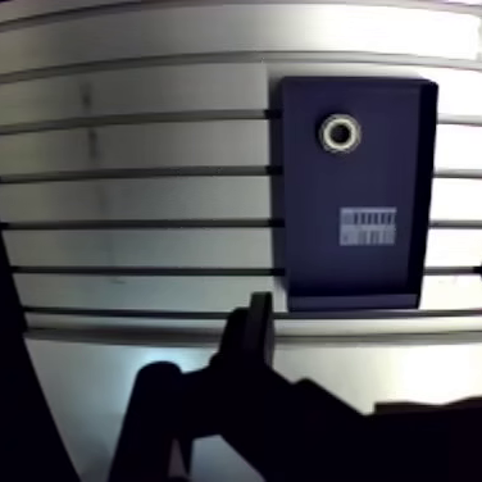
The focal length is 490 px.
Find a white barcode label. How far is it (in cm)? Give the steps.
Location: (368, 223)
Endpoints: (340, 226), (395, 226)
Apparent size = 395 - 340 = 55 px
Actual size ≈ 5.1 cm
Depth = focal length · actual size / apparent size = 490 · 5.1 / 55 = 45.4 cm
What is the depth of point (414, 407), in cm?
53.8
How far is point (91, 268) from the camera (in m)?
0.466
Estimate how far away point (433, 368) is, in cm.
51.5
